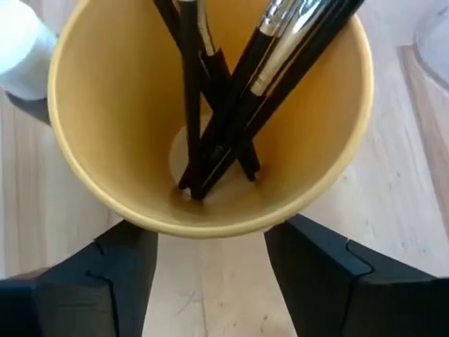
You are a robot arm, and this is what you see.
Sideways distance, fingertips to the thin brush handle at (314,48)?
The horizontal offset in the image from the tool tip to the thin brush handle at (314,48) is 21 millimeters right.

